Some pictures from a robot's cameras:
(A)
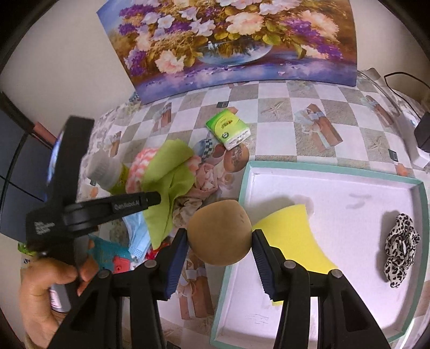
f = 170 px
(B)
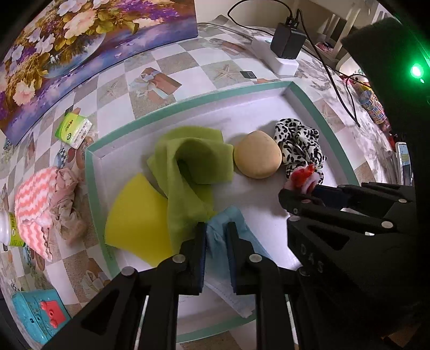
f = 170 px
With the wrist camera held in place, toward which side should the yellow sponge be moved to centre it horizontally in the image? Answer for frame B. right
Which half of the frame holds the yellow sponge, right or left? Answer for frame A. right
